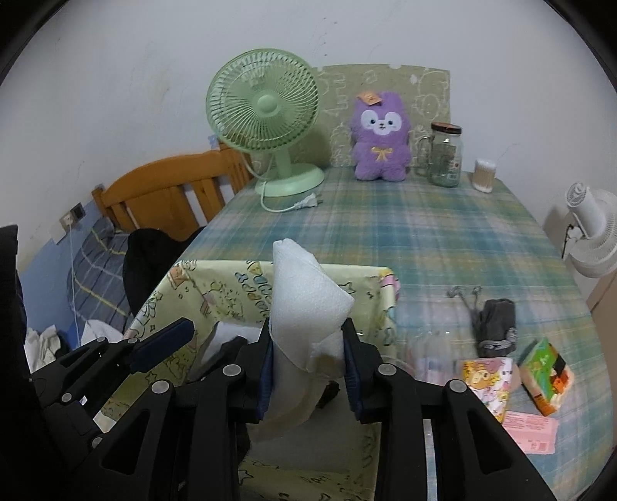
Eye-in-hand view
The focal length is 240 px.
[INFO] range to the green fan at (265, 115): 359 mm.
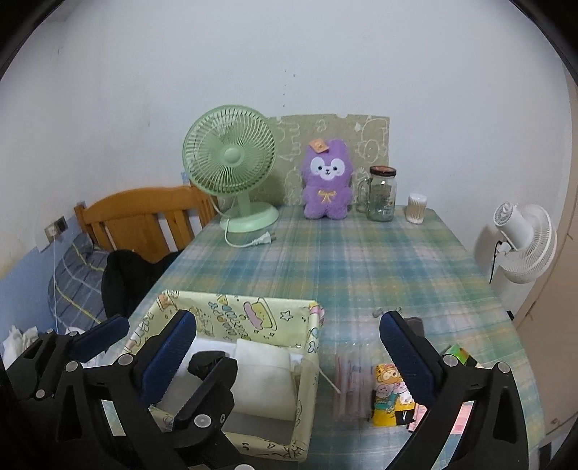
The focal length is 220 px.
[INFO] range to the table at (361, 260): 435 mm.
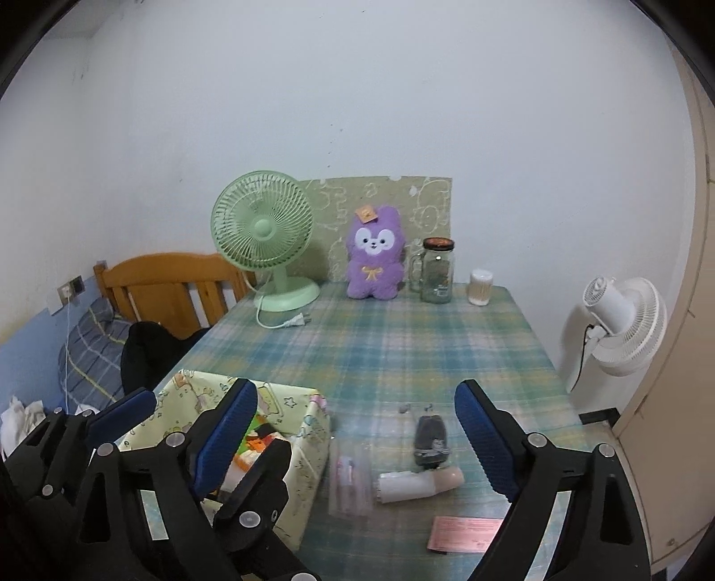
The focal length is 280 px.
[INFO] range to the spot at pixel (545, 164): 512 mm.
